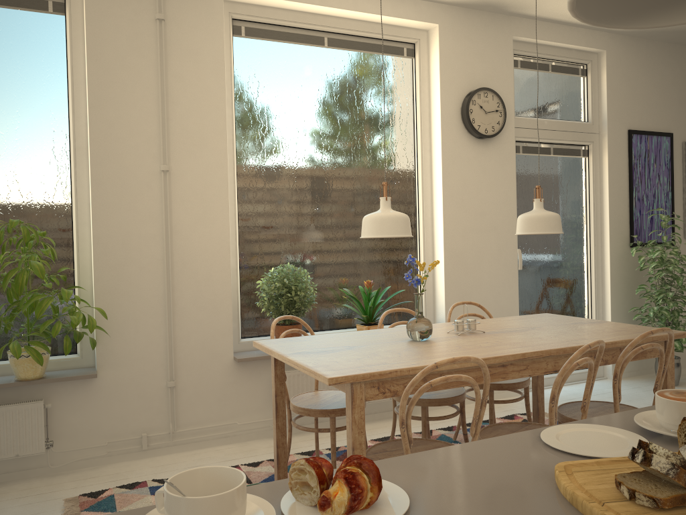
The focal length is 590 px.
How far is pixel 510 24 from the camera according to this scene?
4.51 meters

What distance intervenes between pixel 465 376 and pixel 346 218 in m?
2.29

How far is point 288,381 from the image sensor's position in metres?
3.67

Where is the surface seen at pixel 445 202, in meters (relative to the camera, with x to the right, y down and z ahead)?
(0.73, -0.37, 4.27)

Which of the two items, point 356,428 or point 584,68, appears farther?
point 584,68

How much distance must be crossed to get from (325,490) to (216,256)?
2.98 meters

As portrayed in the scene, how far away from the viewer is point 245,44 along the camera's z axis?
12.6 ft

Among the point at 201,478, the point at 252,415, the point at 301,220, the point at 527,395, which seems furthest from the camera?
the point at 301,220

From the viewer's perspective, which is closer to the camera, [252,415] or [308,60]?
[252,415]

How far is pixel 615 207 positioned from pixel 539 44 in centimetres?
149

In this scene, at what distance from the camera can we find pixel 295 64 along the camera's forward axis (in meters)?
3.98

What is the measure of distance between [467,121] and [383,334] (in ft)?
6.79

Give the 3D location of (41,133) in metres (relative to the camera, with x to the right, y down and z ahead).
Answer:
(-1.70, -0.68, 3.34)

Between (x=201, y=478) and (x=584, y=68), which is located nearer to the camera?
(x=201, y=478)

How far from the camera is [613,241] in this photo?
4.98 m

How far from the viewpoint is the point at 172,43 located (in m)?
3.47

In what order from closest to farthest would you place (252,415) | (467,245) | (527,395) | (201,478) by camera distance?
(201,478)
(527,395)
(252,415)
(467,245)

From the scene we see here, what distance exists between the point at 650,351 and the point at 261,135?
101 inches

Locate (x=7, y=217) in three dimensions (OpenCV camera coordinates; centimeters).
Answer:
(-185, -20, 328)

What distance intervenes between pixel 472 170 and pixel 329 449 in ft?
7.32

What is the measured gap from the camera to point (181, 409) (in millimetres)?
3504

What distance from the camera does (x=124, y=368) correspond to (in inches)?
133

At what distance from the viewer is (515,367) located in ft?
7.63
